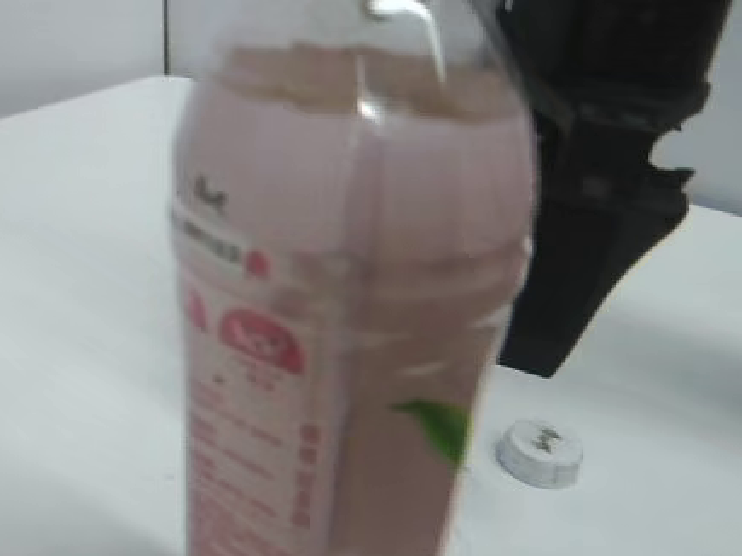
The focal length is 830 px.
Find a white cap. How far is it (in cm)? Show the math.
Pixel: (541, 452)
Edges: (504, 438), (578, 471)
Size in pixels = sqrt((578 - 504)**2 + (471 - 438)**2) = 81 px
Physical size ~ 2.9 cm
Depth = focal length * physical size / size in pixels = 830 * 2.9 / 81 = 29.7 cm
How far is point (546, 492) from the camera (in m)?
0.310
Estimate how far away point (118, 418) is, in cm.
34.1
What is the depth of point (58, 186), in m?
0.511
